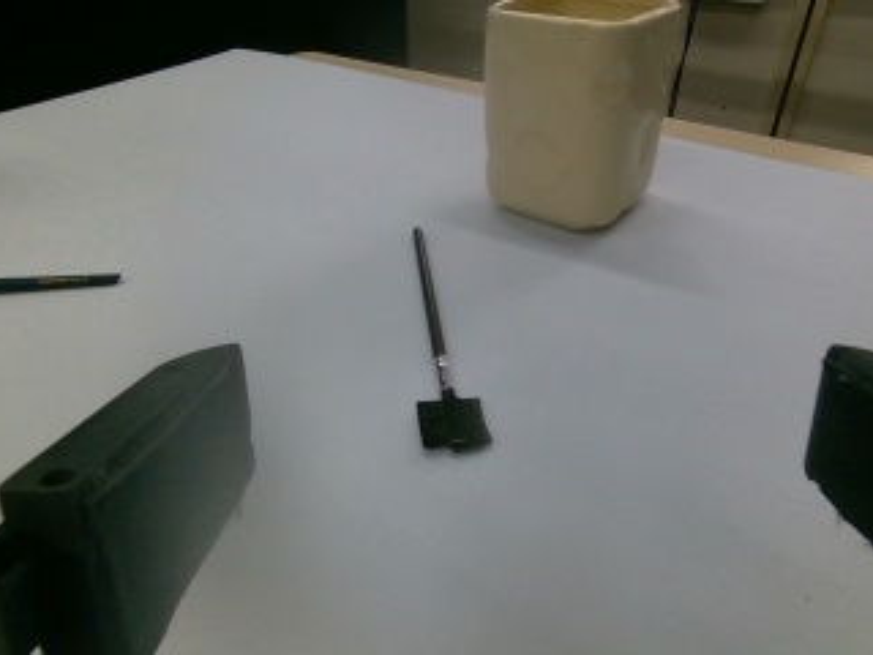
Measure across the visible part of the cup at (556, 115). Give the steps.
Real span ≈ 9.6 cm
Endpoints: (486, 115), (664, 115)
Span in the image = 664 - 486 = 178 px
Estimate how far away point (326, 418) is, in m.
0.225
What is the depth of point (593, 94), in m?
0.279
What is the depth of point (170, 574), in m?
0.068
